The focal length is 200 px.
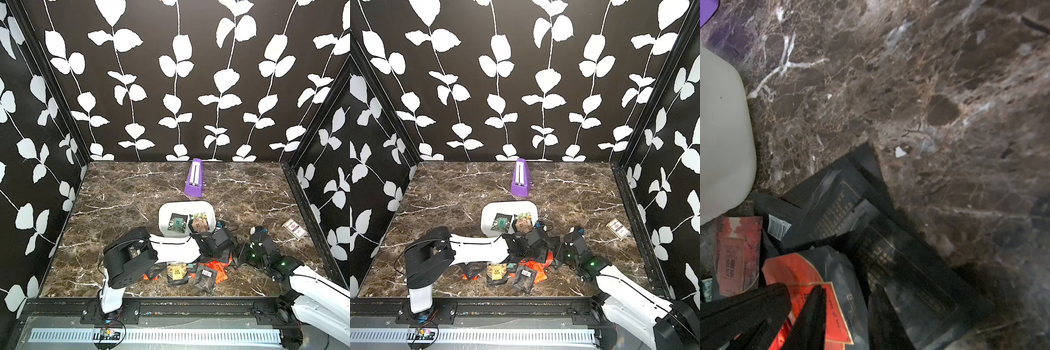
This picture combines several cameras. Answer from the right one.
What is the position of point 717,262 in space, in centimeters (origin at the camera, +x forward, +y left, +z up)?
(17.2, 15.8, -8.1)

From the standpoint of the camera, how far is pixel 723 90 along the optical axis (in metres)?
0.148

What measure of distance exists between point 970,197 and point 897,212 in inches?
1.54

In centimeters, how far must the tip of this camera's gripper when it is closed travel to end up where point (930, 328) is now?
5.4

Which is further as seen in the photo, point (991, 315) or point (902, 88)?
point (902, 88)

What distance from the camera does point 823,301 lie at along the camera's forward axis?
0.081 m

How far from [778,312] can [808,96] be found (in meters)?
0.143

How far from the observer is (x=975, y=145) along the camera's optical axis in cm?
11.0

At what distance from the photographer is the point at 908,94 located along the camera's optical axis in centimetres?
12.4

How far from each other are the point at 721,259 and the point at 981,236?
0.215 metres

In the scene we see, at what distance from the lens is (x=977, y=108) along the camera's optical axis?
4.36 inches

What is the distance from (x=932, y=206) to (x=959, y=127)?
0.042m

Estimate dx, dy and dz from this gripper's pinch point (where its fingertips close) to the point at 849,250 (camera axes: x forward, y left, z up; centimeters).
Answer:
(3.1, 0.2, 0.7)

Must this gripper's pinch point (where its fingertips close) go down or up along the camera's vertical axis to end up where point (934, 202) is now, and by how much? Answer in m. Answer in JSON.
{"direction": "up", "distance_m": 0.039}

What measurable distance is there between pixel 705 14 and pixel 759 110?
0.508 feet

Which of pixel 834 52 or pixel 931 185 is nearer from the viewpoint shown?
pixel 931 185

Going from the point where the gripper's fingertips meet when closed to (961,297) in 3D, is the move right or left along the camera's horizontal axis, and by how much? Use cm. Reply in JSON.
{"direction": "right", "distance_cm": 5.8}

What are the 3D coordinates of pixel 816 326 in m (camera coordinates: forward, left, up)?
(0.066, 0.021, -0.050)

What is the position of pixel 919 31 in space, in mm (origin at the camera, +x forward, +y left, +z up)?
(124, -25, 79)

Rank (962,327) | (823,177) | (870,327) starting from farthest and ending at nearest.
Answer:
(823,177) → (962,327) → (870,327)

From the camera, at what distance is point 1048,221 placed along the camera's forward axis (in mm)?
99

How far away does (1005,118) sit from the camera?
10.6 cm

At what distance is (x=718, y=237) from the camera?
17.6 cm

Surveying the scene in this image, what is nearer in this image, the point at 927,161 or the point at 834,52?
the point at 927,161

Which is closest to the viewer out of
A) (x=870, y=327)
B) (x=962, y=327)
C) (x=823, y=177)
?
(x=870, y=327)

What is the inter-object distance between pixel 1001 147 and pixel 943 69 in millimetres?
49

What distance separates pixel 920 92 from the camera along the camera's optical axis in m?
0.122
